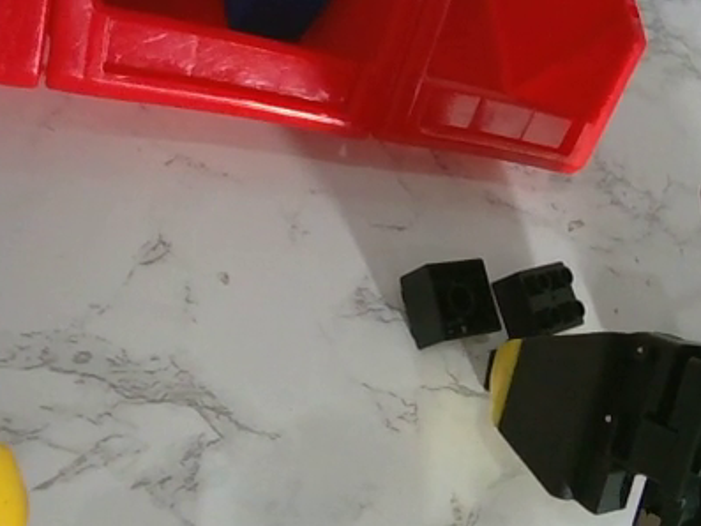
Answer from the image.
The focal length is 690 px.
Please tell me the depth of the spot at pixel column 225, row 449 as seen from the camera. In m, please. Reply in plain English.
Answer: Close to 0.236 m.
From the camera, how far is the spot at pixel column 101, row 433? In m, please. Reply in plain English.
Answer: 0.218 m from the camera.
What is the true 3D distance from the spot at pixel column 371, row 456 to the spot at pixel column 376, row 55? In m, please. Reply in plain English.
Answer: Looks like 0.151 m.
